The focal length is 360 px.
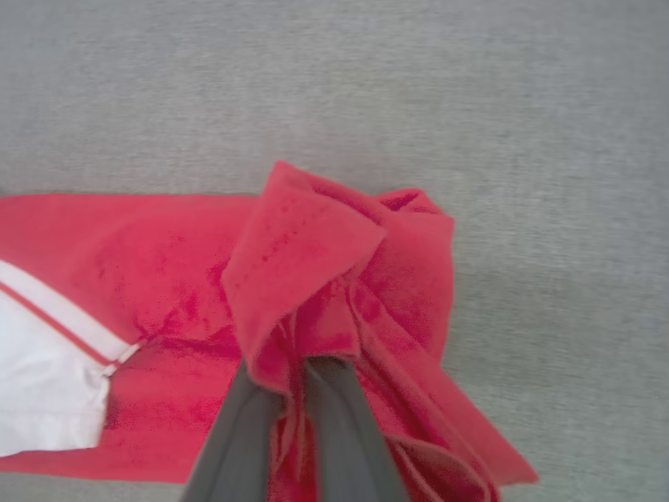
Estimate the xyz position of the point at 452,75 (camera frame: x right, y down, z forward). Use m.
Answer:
(0.056, -0.084, 0.182)

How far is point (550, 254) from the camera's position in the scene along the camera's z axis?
0.552 feet

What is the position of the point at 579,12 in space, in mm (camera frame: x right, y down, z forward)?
(116, -114, 184)

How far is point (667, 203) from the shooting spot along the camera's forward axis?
167mm

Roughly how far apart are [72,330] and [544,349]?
0.206 meters

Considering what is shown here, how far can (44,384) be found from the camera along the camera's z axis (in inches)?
6.24

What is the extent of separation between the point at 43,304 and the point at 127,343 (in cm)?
4.4

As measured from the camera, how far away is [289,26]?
0.638 ft

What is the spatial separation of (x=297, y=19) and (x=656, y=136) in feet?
0.583

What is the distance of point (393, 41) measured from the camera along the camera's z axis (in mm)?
188

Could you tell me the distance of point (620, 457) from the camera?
15.8 centimetres

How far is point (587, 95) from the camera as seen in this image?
17.6 centimetres

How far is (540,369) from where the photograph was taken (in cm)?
16.4

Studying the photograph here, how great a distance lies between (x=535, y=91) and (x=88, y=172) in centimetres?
23.6

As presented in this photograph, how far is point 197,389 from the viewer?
163 mm

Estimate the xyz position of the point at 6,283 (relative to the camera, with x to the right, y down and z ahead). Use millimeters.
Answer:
(-155, 16, 152)

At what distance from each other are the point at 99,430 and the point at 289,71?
0.205m

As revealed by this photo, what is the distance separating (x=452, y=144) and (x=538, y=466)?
14.2cm
